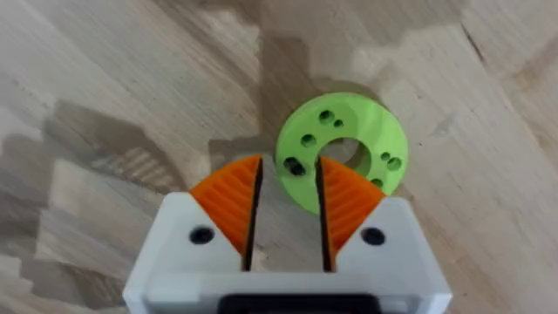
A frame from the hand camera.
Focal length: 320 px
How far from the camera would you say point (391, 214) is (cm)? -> about 12.3 centimetres
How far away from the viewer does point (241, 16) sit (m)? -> about 0.193 metres
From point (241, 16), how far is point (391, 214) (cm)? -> about 14.4 centimetres
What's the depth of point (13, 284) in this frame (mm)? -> about 270 millimetres
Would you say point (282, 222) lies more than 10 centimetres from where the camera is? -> yes
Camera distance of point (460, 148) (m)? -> about 0.235 metres
